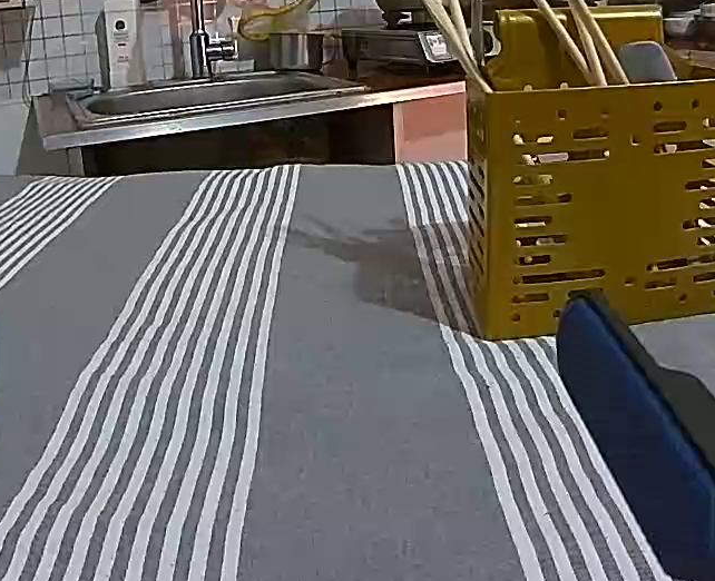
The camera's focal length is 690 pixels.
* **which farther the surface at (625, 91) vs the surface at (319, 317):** the surface at (319, 317)
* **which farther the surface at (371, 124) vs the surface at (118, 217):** the surface at (371, 124)
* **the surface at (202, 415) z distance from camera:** 29.1 cm
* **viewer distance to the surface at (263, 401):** 30.4 cm
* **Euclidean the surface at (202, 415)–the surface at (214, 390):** 2.1 cm
